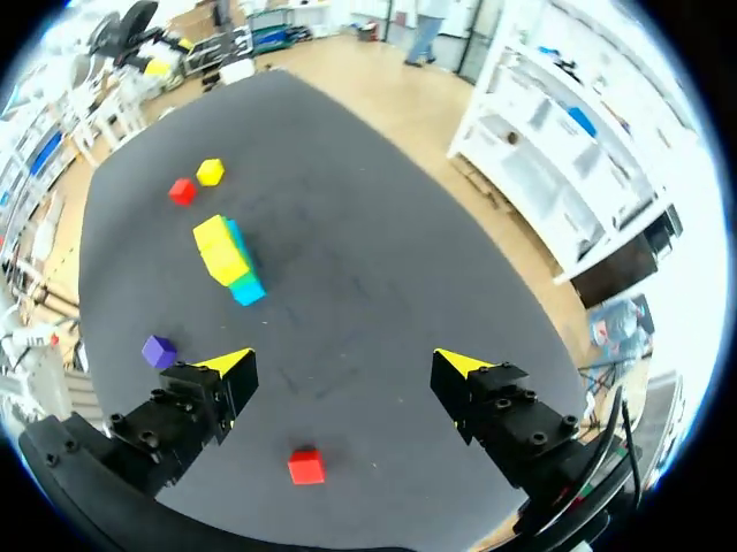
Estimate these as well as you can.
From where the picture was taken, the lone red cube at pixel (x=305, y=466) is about 0.176 metres away.
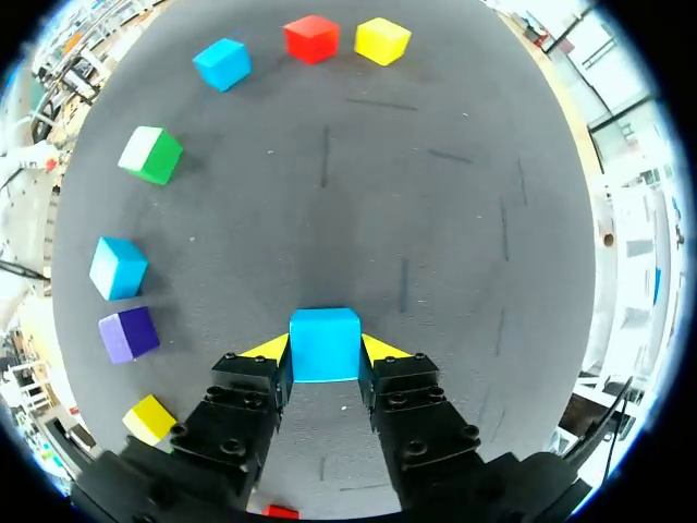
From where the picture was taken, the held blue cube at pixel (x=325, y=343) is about 0.092 metres away.
